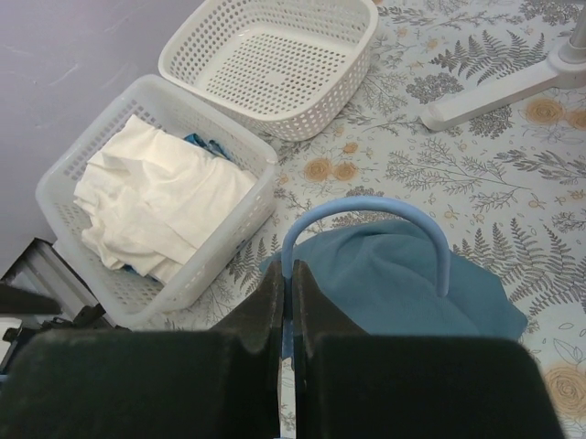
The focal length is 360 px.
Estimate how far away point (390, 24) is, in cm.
58.4
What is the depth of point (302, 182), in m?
0.512
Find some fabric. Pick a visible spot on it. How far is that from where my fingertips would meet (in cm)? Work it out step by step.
Where the fingertips would meet: pixel (290, 269), depth ≈ 14.9 cm
Fabric: pixel (145, 191), depth ≈ 53.7 cm
Forward = object depth − fingertip depth = 53.7 − 14.9 = 38.8 cm
Right of the fingertips ≈ -22.1 cm
Down from the fingertips ≈ -6.7 cm
Distance = √(forward² + right² + down²) = √(38.8² + (-22.1)² + (-6.7)²) = 45.2 cm
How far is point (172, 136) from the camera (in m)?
0.578
